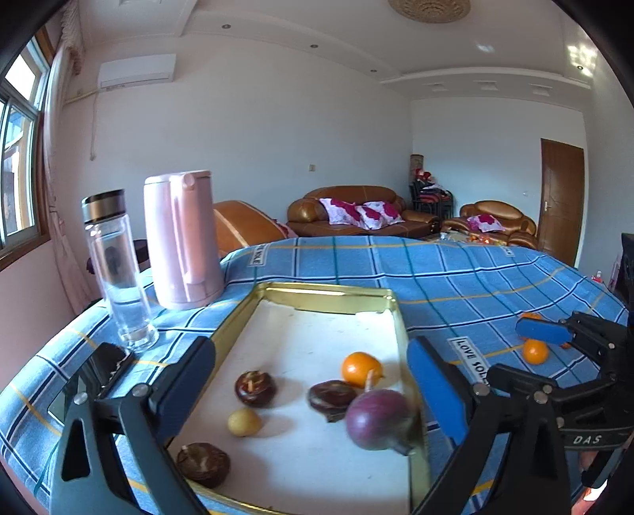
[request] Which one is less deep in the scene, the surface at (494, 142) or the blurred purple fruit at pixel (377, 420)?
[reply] the blurred purple fruit at pixel (377, 420)
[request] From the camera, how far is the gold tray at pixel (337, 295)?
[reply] 339 millimetres
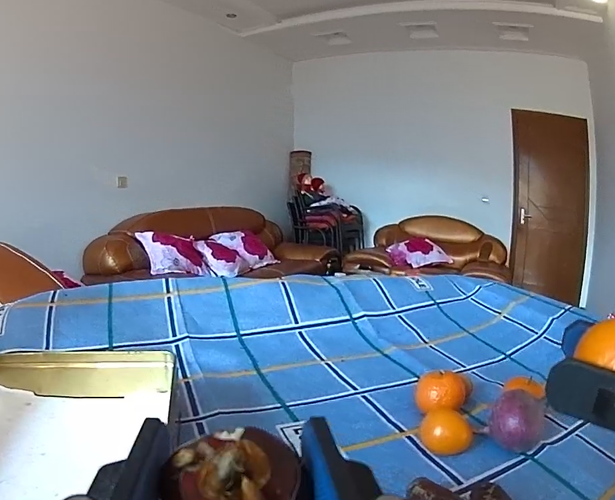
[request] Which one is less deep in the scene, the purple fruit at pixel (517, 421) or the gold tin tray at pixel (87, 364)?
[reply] the purple fruit
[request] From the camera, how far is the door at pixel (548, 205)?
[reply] 3802 millimetres
